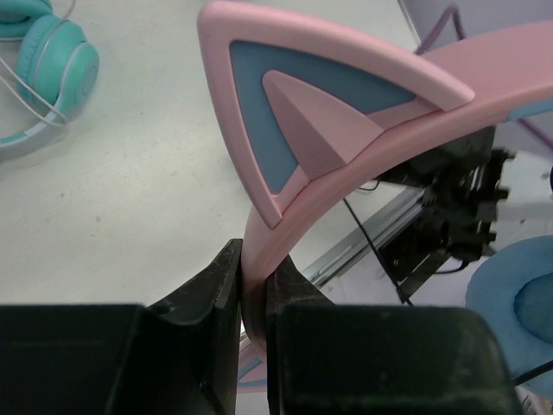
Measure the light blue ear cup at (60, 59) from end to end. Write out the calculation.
True size ≈ 7.7 cm
Opposite edges: (36, 92), (82, 32)
Size in pixels = √((82 − 36)² + (92 − 32)²) = 76 px
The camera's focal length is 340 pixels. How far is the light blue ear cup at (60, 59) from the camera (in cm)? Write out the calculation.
Depth = focal length × true size / size in pixels = 340 × 7.7 / 76 = 34.4 cm
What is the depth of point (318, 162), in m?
0.074
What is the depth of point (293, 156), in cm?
7.4
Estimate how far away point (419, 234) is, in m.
0.587
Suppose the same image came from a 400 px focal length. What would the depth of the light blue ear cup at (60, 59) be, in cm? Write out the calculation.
Depth = focal length × true size / size in pixels = 400 × 7.7 / 76 = 40.5 cm
